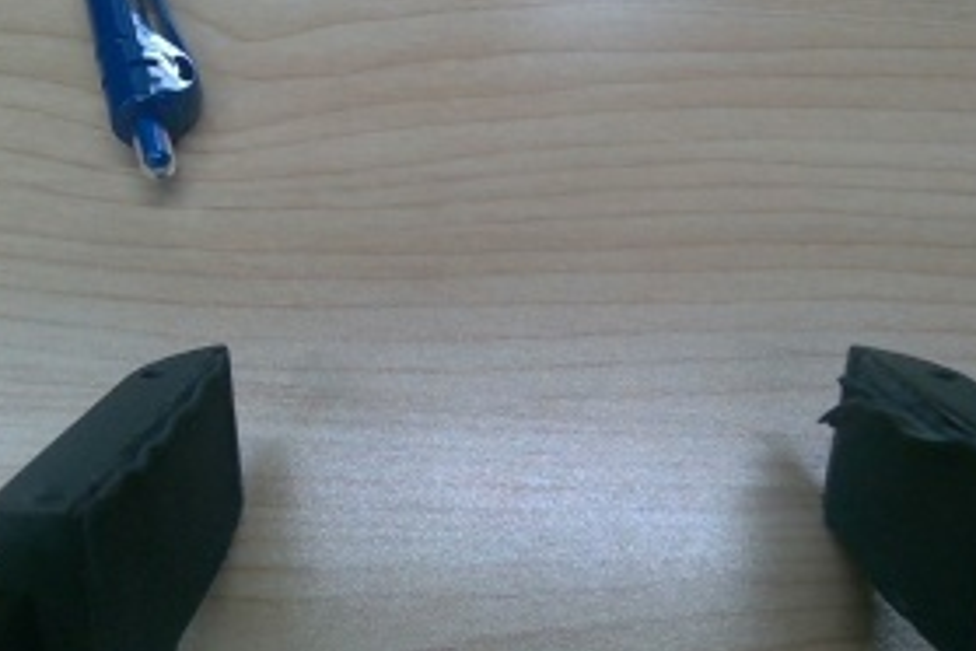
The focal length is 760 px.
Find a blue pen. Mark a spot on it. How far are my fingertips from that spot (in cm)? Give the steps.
Where the fingertips would meet: pixel (527, 390), depth ≈ 11.2 cm
Blue pen: pixel (152, 82), depth ≈ 13.0 cm
Forward = object depth − fingertip depth = 13.0 − 11.2 = 1.8 cm
Right of the fingertips ≈ -6.3 cm
Down from the fingertips ≈ -5.2 cm
Straight-line distance = √(forward² + right² + down²) = √(1.8² + (-6.3)² + (-5.2)²) = 8.4 cm
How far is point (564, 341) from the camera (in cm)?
11.6
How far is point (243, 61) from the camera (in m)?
0.14
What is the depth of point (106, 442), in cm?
6.9
